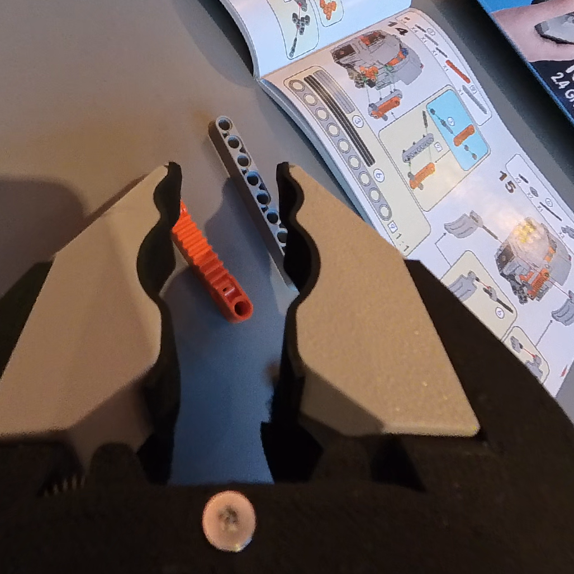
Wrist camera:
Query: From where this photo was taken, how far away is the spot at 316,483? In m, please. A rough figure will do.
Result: about 0.06 meters
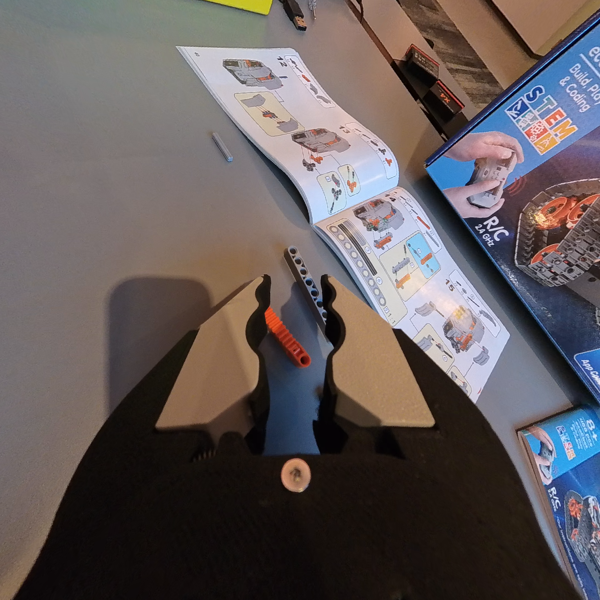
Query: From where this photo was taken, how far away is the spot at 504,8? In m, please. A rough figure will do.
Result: about 3.87 meters
